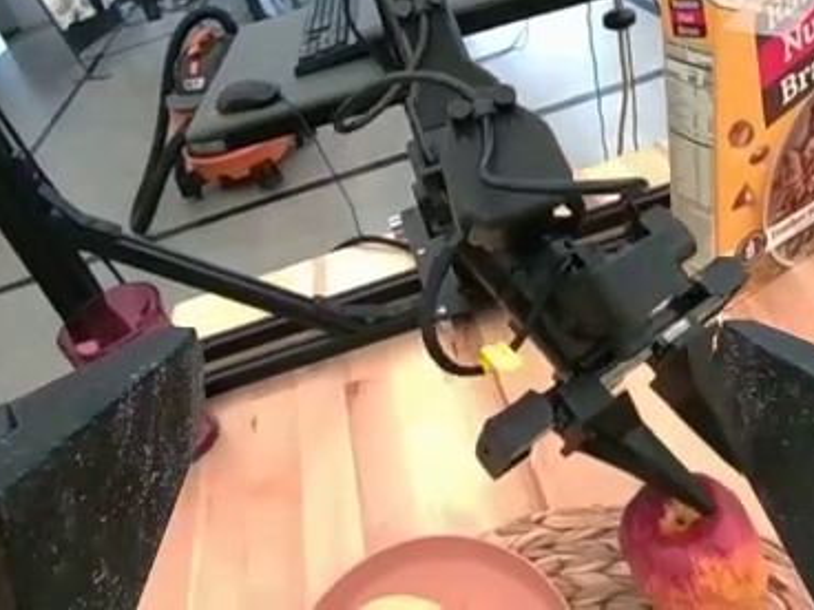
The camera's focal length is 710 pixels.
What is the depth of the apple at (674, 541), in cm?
36.3
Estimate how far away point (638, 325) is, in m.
0.352
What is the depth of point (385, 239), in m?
0.854
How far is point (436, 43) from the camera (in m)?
0.473
